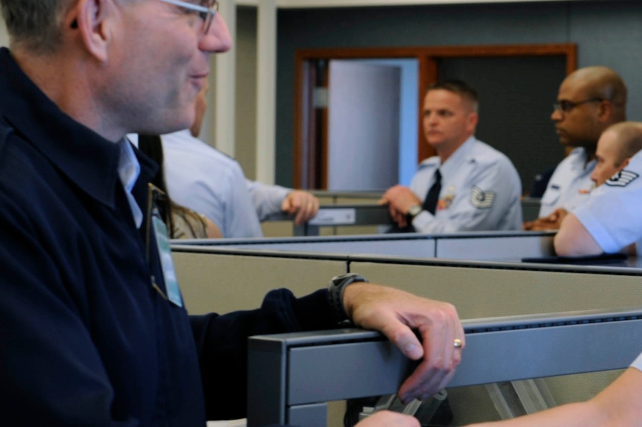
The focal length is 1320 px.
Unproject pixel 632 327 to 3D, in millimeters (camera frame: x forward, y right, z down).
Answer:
(1553, 372, 137)

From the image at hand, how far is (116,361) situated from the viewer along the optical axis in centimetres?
112

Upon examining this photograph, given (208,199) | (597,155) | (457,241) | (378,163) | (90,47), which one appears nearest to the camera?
(90,47)

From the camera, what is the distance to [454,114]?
5.45m

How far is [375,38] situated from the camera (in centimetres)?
1137

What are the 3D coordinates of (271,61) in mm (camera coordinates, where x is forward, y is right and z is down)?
(9203, -335, -1042)

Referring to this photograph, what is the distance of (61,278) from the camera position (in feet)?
3.56

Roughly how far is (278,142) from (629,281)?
978 centimetres

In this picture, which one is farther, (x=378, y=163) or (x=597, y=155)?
(x=378, y=163)

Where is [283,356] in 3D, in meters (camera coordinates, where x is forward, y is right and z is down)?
(1.19, -0.03, 0.13)

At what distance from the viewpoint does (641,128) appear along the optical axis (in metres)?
4.41

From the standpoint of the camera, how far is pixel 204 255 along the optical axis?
2.65 m

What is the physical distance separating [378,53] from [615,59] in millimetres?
2162

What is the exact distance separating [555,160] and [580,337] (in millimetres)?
9085

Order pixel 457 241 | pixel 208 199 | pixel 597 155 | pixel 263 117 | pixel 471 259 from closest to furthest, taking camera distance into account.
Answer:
pixel 471 259 → pixel 457 241 → pixel 208 199 → pixel 597 155 → pixel 263 117

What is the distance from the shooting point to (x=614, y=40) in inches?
398

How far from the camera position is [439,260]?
2.34 m

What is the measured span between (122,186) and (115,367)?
18cm

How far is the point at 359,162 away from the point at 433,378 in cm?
1052

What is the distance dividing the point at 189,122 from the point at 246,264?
1.32 metres

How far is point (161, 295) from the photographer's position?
1232mm

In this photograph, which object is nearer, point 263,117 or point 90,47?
point 90,47
